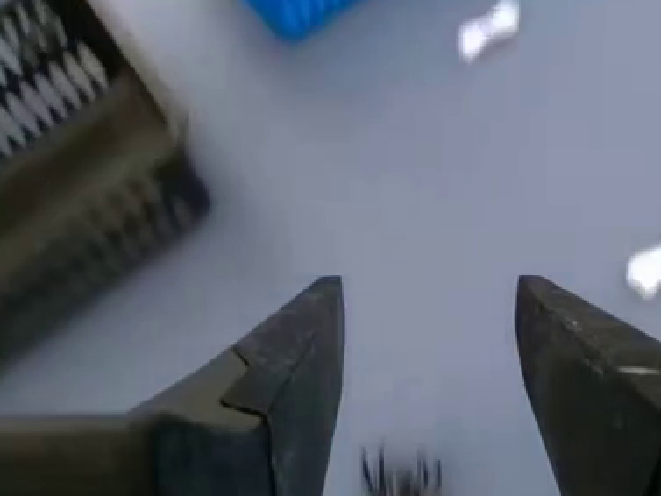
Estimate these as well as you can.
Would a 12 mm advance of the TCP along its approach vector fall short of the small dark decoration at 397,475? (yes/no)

yes

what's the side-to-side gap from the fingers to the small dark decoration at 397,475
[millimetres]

5 mm to the left, roughly.

